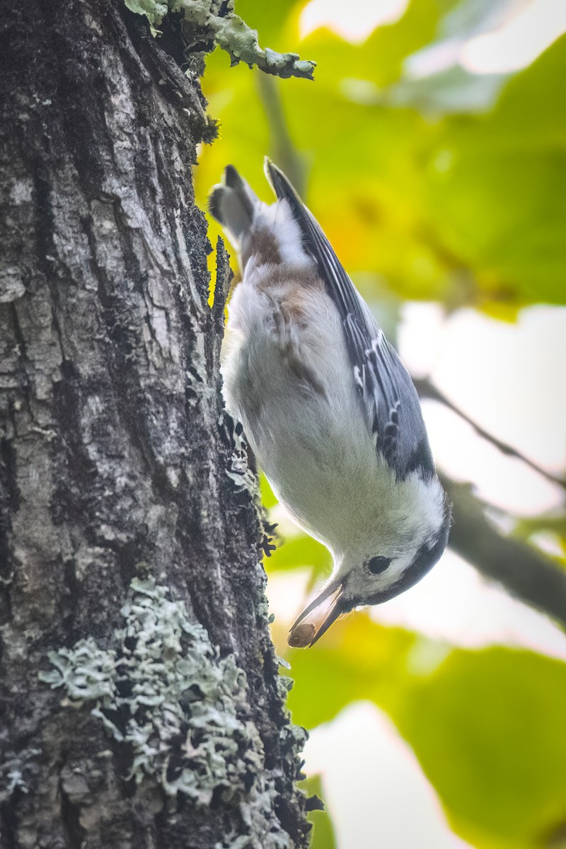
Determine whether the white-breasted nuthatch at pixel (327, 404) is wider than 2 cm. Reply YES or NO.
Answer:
YES
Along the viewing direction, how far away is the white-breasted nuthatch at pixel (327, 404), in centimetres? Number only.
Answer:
26.6
